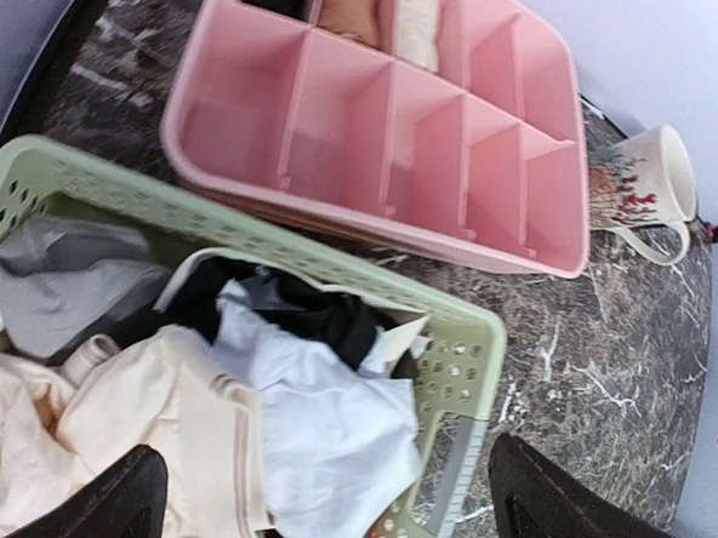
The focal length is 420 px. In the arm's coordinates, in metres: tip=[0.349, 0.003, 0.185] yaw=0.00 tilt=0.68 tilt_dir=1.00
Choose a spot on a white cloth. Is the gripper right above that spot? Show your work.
White cloth: at (338, 429)
Spot straight below the gripper: (246, 398)
Gap right in the picture ~ 0.055 m
Gap up in the picture ~ -0.026 m
Picture right, in the arm's axes = (cos(yaw), sin(yaw)) = (cos(0.00), sin(0.00)) = (1.000, 0.000)
Picture up, in the arm's axes = (-sin(yaw), cos(yaw)) = (0.000, 1.000)
Move = gap right * picture right + gap up * picture up = 0.055 * (1.000, 0.000) + (-0.026) * (0.000, 1.000) = (0.055, -0.026) m
Target = tip + move = (0.349, 0.003) + (0.055, -0.026) = (0.404, -0.023) m
Distance to move = sqrt(0.055**2 + (-0.026)**2) = 0.061 m
Lined up (within 0.02 m)? 0.061 >= 0.02, so no
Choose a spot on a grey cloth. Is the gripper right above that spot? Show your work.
Grey cloth: at (67, 278)
Spot straight below the gripper: (246, 398)
Gap right in the picture ~ -0.082 m
Gap up in the picture ~ 0.053 m
Picture right, in the arm's axes = (cos(yaw), sin(yaw)) = (cos(0.00), sin(0.00)) = (1.000, 0.000)
Picture up, in the arm's axes = (-sin(yaw), cos(yaw)) = (0.000, 1.000)
Move = gap right * picture right + gap up * picture up = -0.082 * (1.000, 0.000) + 0.053 * (0.000, 1.000) = (-0.082, 0.053) m
Target = tip + move = (0.349, 0.003) + (-0.082, 0.053) = (0.267, 0.056) m
Distance to move = sqrt((-0.082)**2 + 0.053**2) = 0.098 m
Lined up (within 0.02 m)? 0.098 >= 0.02, so no
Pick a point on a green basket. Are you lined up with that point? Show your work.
Green basket: at (36, 175)
Spot straight below the gripper: (246, 398)
Gap right in the picture ~ -0.105 m
Gap up in the picture ~ 0.103 m
Picture right, in the arm's axes = (cos(yaw), sin(yaw)) = (cos(0.00), sin(0.00)) = (1.000, 0.000)
Picture up, in the arm's axes = (-sin(yaw), cos(yaw)) = (0.000, 1.000)
Move = gap right * picture right + gap up * picture up = -0.105 * (1.000, 0.000) + 0.103 * (0.000, 1.000) = (-0.105, 0.103) m
Target = tip + move = (0.349, 0.003) + (-0.105, 0.103) = (0.244, 0.106) m
Distance to move = sqrt((-0.105)**2 + 0.103**2) = 0.147 m
Lined up (within 0.02 m)? 0.147 >= 0.02, so no
